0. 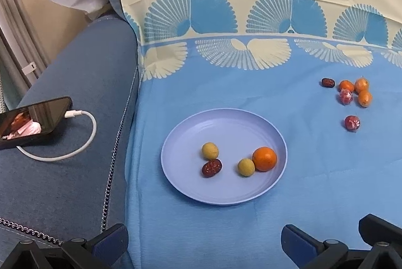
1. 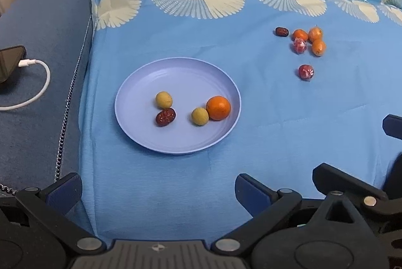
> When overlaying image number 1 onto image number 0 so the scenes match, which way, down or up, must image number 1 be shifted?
Down
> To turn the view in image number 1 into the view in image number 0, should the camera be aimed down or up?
Up
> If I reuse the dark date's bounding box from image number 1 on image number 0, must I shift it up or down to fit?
Down
